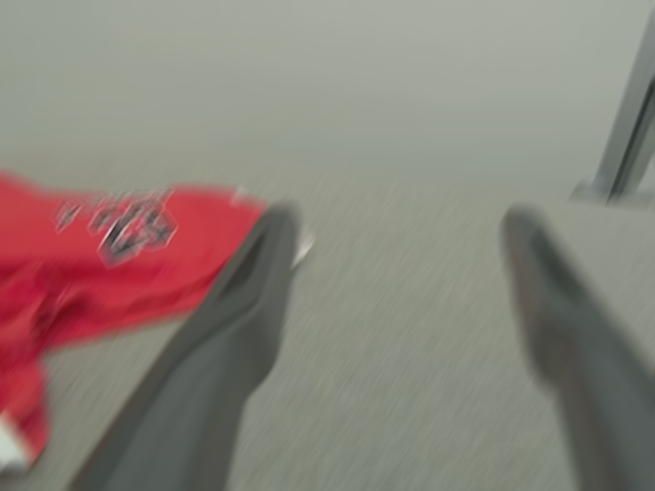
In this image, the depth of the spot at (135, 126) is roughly 786 mm.
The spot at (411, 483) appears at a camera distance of 216 mm.
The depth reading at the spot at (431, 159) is 724 mm.
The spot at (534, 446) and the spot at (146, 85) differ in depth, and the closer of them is the spot at (534, 446).
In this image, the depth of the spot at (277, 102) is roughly 721 mm.
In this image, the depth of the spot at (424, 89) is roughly 670 mm.
